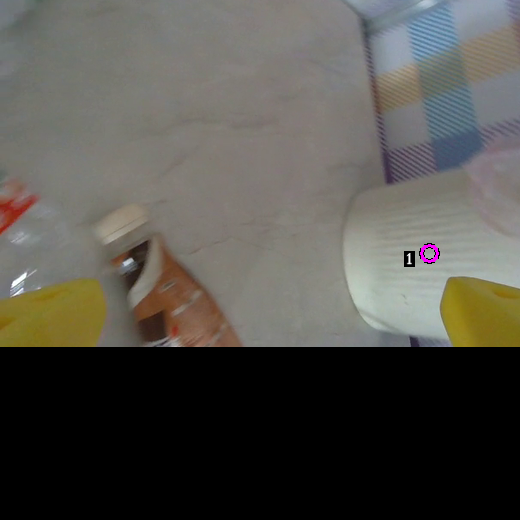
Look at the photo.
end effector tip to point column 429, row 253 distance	36.2 centimeters
